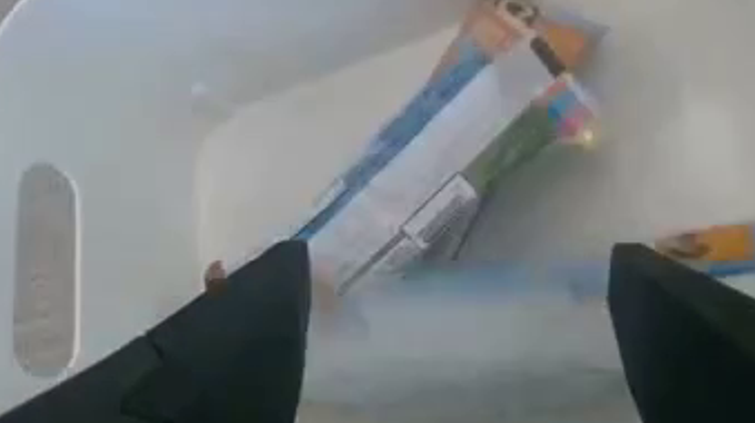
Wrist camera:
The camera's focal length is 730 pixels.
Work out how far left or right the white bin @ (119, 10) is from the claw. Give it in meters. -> Approximately 0.09 meters to the left.
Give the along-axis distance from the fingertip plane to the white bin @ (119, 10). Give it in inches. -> Around 5 inches forward.
